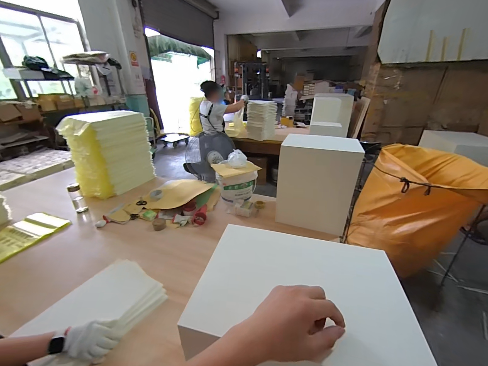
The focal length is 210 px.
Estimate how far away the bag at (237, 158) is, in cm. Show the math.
Endpoints: (227, 159), (247, 158)
True size: about 13.1 cm
Apparent size = sqrt((247 - 227)^2 + (159 - 158)^2) = 20 px
Distance = focal length * true size / apparent size = 210 * 13.1 / 20 = 137.6 cm
